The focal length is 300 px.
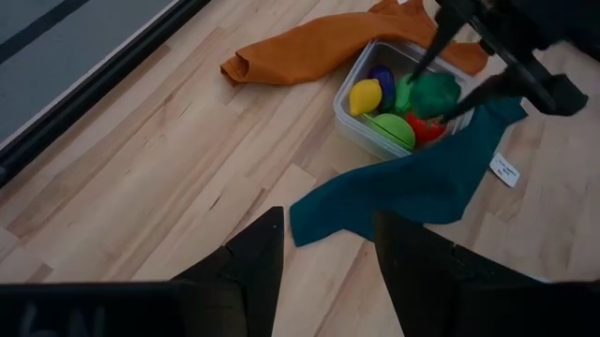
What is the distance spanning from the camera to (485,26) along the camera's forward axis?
28.0 centimetres

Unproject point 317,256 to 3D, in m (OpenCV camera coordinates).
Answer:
(0.019, 0.107, 0.379)

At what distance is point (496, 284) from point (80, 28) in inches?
73.72

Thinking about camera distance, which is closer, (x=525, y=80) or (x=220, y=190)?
(x=525, y=80)

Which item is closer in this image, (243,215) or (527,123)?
(243,215)

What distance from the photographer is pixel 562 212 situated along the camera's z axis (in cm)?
46.6

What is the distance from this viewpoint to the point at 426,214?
37.7 centimetres

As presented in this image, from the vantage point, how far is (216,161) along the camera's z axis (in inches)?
15.59

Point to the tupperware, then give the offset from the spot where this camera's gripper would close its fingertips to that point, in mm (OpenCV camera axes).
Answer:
(361,126), offset (62, -74, 262)

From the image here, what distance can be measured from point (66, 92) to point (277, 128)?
10.52 inches

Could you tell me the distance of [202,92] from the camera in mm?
425

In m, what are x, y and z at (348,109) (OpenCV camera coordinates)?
(0.069, -0.093, 0.454)

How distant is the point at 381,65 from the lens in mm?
462

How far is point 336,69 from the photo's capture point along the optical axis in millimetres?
477

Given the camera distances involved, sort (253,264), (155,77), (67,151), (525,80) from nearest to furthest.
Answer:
(253,264), (525,80), (67,151), (155,77)

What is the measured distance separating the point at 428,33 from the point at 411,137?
0.238 m

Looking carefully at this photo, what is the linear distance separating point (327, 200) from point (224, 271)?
1.055 ft

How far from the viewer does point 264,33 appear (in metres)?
0.478
